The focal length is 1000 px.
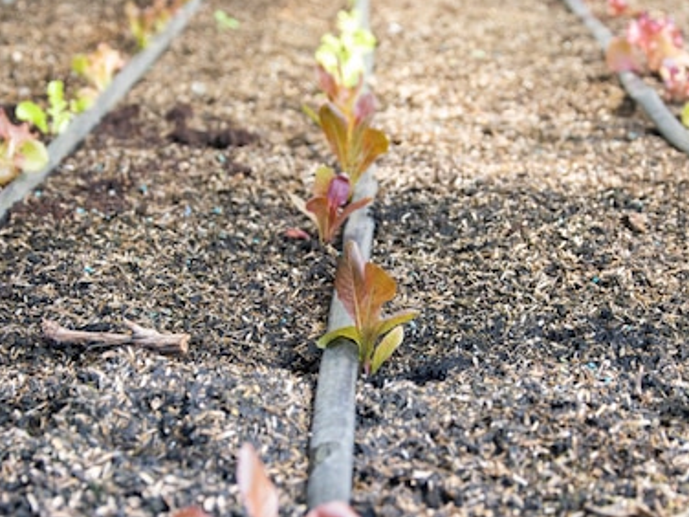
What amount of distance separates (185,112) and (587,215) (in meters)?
1.73

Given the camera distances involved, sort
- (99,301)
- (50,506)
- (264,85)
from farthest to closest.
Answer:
(264,85) > (99,301) > (50,506)

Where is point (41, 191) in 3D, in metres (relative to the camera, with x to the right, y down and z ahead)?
(-0.97, -0.21, 3.26)

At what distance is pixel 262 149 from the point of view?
369cm

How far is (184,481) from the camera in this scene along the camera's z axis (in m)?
1.87

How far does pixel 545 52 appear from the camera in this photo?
4.97 metres

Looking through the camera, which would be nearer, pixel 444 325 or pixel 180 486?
pixel 180 486

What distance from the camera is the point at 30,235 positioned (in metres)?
2.95

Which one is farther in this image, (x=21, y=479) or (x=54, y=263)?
(x=54, y=263)

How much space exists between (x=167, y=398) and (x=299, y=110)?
7.31 ft

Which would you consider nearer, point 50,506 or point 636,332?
point 50,506

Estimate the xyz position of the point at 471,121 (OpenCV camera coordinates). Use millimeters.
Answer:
(502, -537, 3950)

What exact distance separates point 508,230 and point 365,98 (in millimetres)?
657

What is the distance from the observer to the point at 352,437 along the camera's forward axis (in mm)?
1999

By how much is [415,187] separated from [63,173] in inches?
46.5

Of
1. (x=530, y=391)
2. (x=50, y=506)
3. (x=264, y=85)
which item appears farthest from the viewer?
(x=264, y=85)

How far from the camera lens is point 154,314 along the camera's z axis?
2524 mm

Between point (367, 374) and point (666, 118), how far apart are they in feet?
6.91

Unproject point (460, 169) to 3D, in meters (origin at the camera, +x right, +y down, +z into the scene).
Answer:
(0.39, -0.30, 3.39)

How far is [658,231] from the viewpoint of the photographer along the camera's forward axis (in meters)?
2.89

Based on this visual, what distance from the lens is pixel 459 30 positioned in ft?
17.7

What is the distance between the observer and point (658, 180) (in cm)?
327

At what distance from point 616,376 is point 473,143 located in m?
1.64
